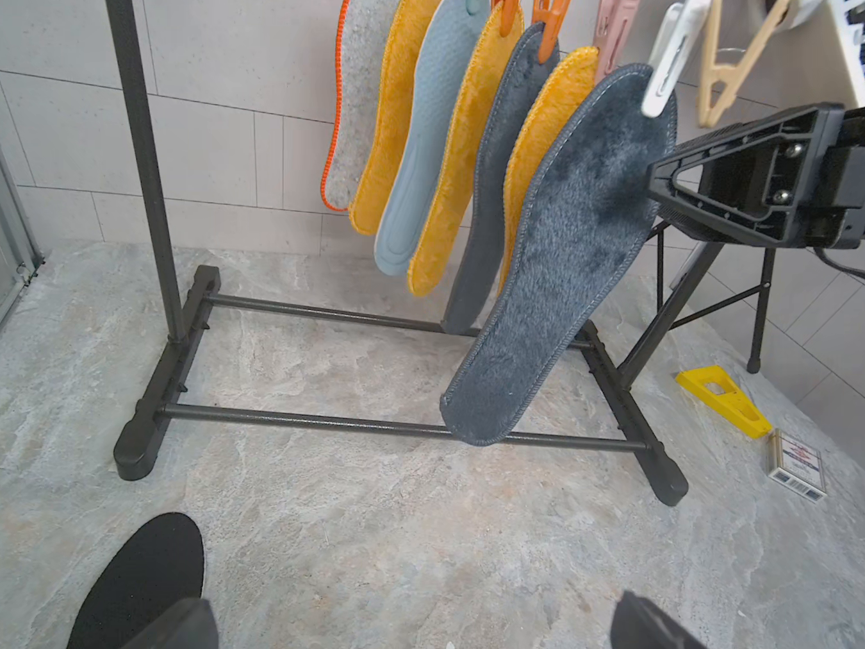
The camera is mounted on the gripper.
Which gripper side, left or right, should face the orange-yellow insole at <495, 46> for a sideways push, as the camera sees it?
right

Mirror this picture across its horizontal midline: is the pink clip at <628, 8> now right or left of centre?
right

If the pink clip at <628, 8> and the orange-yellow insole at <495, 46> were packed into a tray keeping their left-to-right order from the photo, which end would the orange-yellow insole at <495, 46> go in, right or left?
left

